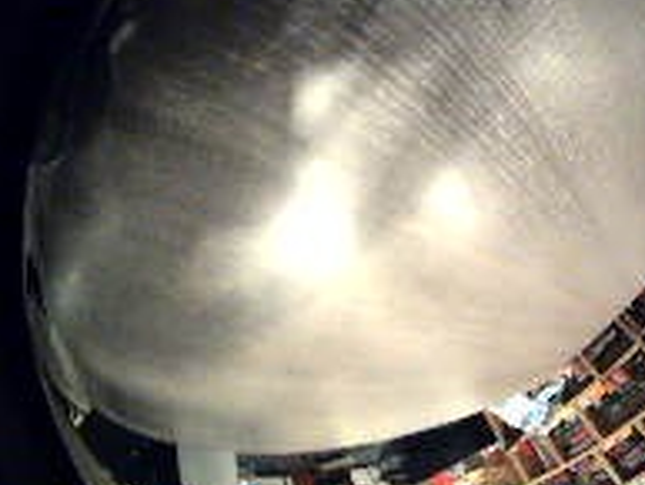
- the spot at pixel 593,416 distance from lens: 786 millimeters
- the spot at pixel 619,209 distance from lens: 84 millimeters
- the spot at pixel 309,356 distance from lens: 143 millimeters
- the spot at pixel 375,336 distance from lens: 136 millimeters
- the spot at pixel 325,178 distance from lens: 86 millimeters
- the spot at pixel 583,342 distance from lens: 226 millimeters
